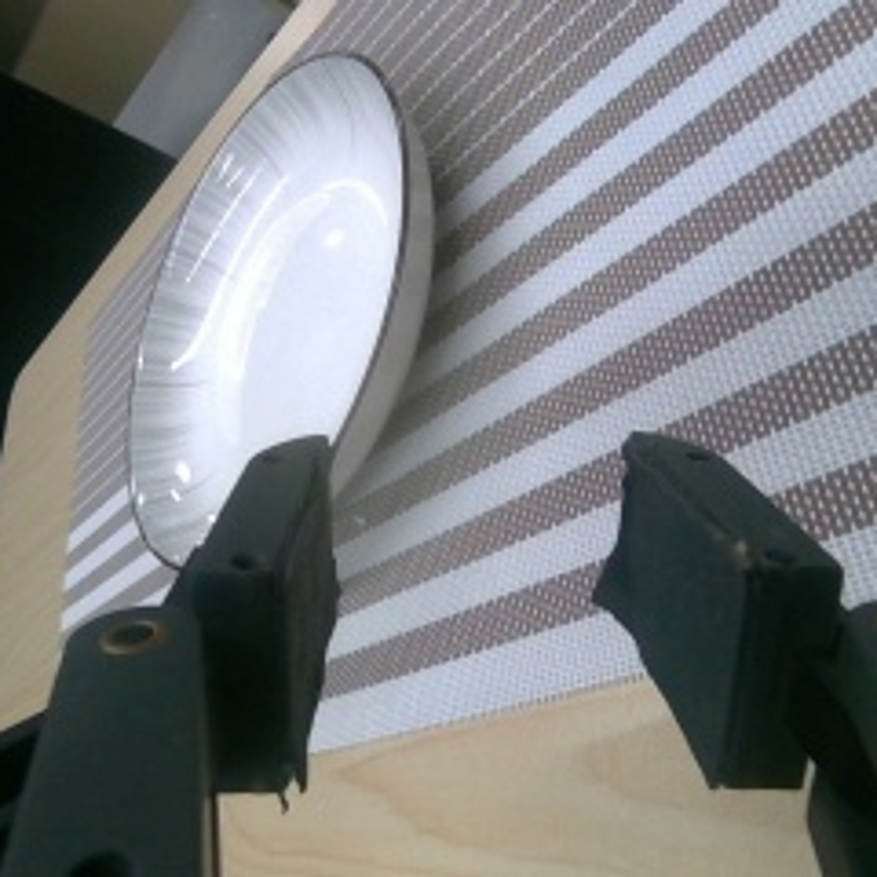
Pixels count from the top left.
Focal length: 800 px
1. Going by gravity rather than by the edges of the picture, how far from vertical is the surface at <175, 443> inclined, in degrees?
about 49 degrees
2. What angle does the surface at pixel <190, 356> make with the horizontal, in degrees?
about 31 degrees
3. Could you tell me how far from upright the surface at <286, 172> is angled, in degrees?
about 63 degrees
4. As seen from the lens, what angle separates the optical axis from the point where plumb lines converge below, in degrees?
about 49 degrees
